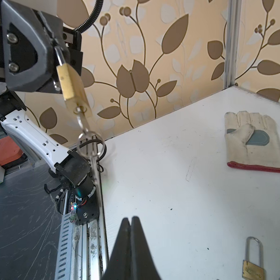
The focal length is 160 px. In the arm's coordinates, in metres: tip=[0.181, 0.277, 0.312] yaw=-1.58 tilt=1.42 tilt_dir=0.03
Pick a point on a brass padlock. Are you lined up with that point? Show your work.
Brass padlock: pixel (71, 82)
Spot straight below the gripper: (129, 225)
Error right in the image: about -0.014 m
Error up in the image: about 0.041 m
Image right, in the arm's axes = (cos(yaw), sin(yaw)) = (cos(-1.58), sin(-1.58)) = (-0.009, -1.000)
Image up, in the arm's axes = (-sin(yaw), cos(yaw)) = (1.000, -0.009)
Move = error right * image right + error up * image up = -0.014 * (-0.009, -1.000) + 0.041 * (1.000, -0.009) = (0.041, 0.014) m
Target = tip + move = (0.181, 0.277) + (0.041, 0.014) = (0.222, 0.291) m
Distance to move = sqrt(0.041^2 + 0.014^2) = 0.043 m
Lined up (within 0.02 m)? 0.043 >= 0.02, so no
